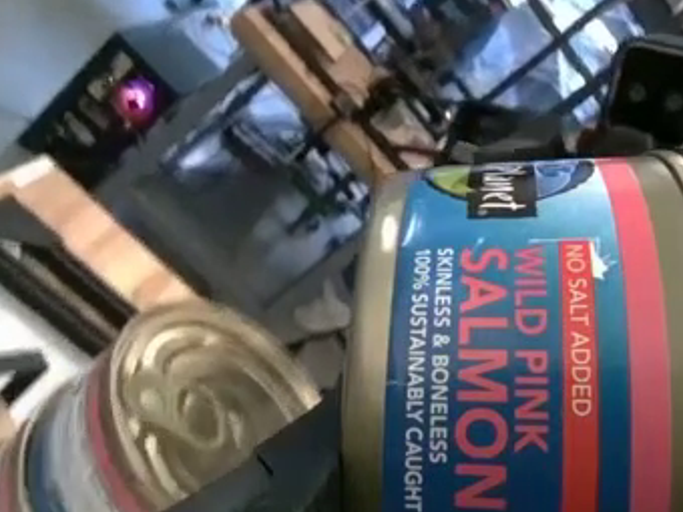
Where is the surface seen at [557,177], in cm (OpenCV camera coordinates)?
(2.9, -1.0, 8.4)

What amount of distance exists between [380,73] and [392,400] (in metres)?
2.053

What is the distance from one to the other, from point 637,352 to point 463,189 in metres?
0.032

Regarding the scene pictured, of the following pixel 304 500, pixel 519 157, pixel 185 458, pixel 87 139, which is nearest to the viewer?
pixel 304 500

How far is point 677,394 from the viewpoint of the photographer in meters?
0.064

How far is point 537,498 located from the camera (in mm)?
65

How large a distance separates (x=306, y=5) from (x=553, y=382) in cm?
215.1

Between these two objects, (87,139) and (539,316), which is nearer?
(539,316)

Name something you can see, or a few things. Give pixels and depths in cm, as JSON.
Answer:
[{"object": "salmon tin", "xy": [545, 406], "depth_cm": 6.6}]

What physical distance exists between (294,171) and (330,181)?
0.163m

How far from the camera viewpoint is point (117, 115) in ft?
6.277

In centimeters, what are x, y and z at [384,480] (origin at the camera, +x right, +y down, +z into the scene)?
(0.5, 2.4, 7.0)

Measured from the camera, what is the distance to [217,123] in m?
2.525

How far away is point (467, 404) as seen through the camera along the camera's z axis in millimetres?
68

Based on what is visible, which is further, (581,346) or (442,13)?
(442,13)

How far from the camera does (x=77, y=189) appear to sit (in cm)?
73.7

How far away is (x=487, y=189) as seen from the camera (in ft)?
0.278

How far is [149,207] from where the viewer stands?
1.948 meters
